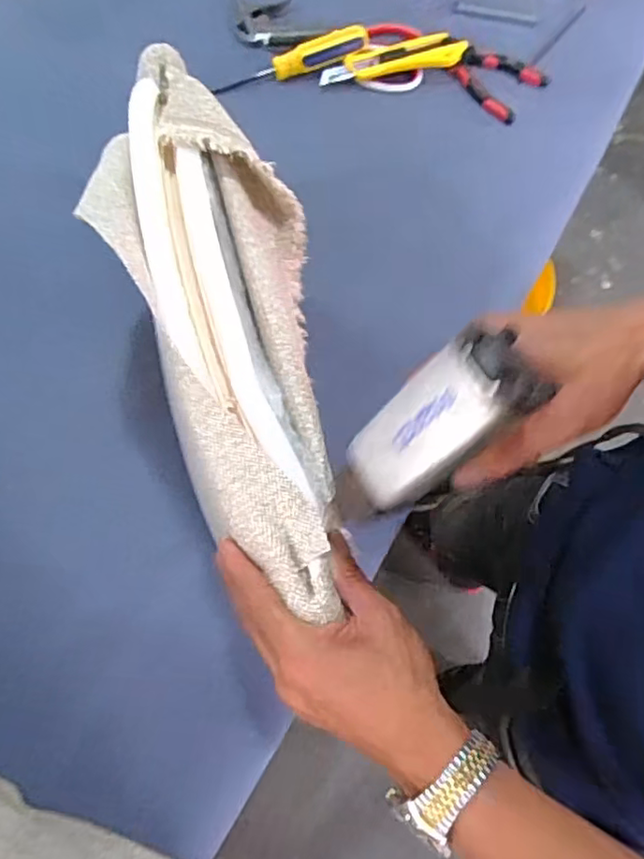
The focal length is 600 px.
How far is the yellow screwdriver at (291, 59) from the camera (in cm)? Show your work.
Opposite edges: (218, 95), (361, 24)
Actual size parallel to the image plane ≈ 18.6 cm
Size in the image = √((361 − 218)² + (95 − 24)²) = 160 px
Depth = focal length × actual size / size in the image = 600 × 18.6 / 160 = 69.8 cm
